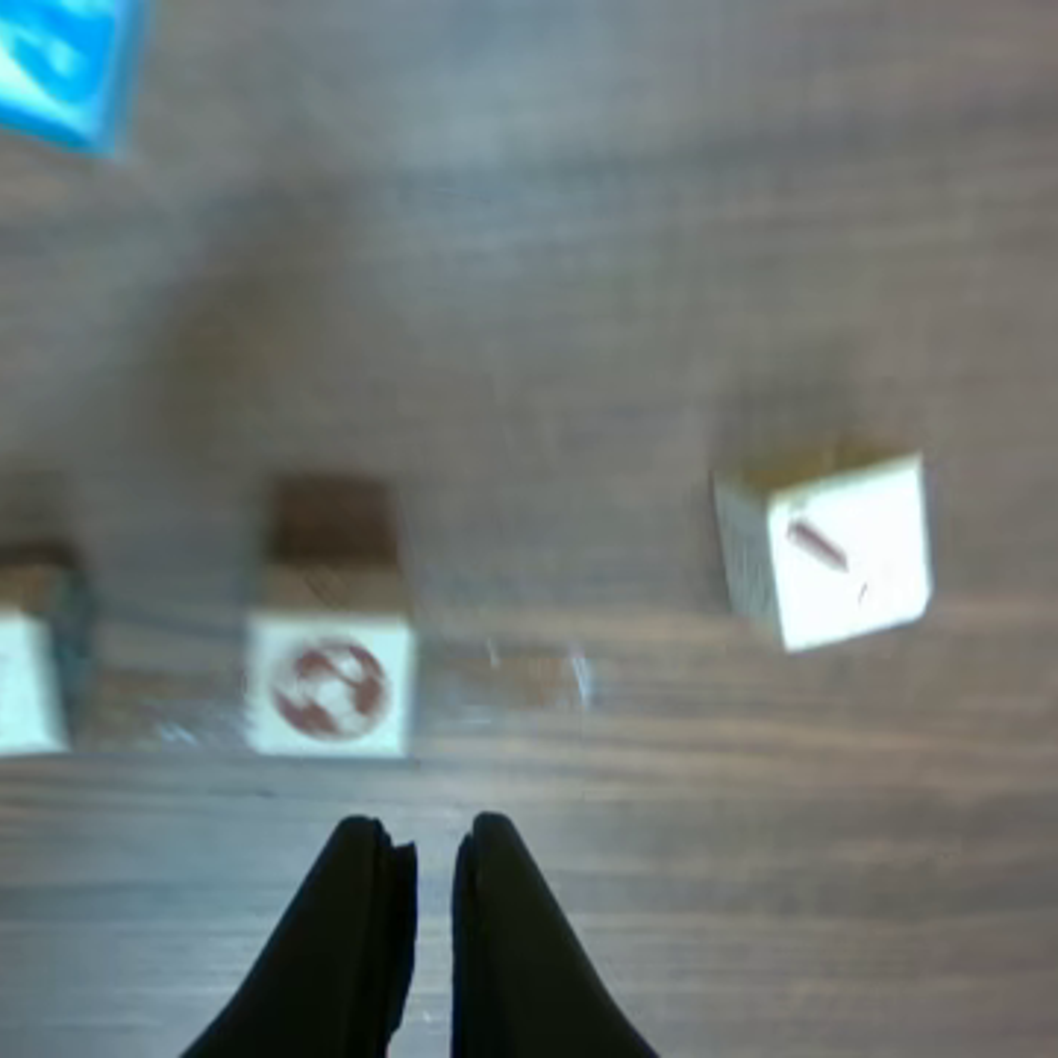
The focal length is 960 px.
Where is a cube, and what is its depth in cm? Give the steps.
Pixel: (824, 509)
Endpoints: (728, 561), (925, 529)
Size in the image = √((925 - 728)² + (561 - 529)²) = 200 px
Physical size ≈ 3.9 cm
Depth = focal length × physical size / size in the image = 960 × 3.9 / 200 = 18.7 cm
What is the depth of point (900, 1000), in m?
0.260
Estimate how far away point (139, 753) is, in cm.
22.0
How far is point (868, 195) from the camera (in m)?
0.193
